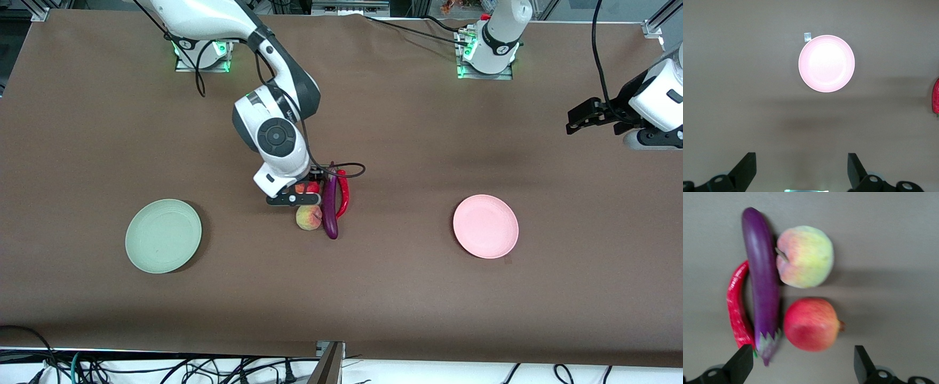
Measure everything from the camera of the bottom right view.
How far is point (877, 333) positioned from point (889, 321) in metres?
0.030

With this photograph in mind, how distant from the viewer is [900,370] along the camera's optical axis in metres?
0.306

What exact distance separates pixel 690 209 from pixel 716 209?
0.123 feet

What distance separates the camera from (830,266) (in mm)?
215

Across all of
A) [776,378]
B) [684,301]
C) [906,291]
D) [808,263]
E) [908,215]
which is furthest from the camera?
[776,378]

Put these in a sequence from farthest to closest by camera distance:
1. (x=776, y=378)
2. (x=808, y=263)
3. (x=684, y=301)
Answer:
(x=776, y=378), (x=684, y=301), (x=808, y=263)

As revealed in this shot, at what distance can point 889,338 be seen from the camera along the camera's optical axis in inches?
11.49

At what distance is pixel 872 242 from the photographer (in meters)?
0.255

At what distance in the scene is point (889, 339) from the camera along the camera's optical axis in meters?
0.293

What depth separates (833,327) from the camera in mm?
228

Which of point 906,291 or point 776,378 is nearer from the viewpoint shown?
point 906,291

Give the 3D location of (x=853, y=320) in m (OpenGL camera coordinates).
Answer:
(0.071, -0.055, -0.287)

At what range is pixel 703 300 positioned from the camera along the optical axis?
11.40 inches

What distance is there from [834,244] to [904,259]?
0.362ft

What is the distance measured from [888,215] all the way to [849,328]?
0.610 feet

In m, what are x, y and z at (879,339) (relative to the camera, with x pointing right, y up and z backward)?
(0.118, -0.089, -0.293)

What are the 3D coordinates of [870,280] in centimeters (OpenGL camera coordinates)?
(9.5, 1.2, -27.0)

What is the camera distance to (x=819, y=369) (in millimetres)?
313

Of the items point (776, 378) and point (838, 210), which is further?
point (776, 378)

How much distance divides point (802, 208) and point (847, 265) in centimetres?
10.7

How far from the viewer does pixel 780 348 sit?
306mm

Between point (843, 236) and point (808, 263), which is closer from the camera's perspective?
point (808, 263)

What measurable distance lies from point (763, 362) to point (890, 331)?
0.231 meters
